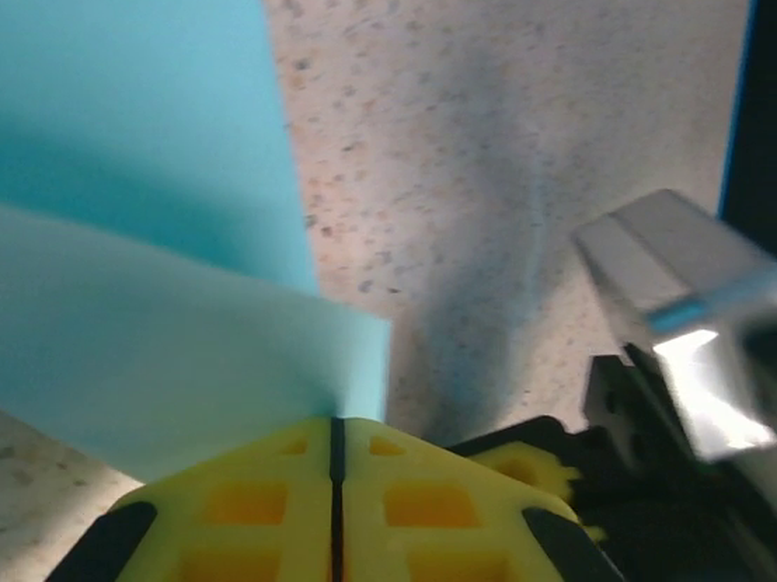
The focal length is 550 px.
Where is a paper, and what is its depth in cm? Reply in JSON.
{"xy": [152, 358], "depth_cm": 9.2}
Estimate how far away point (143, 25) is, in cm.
8.4
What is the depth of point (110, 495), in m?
0.093
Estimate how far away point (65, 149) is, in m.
0.078
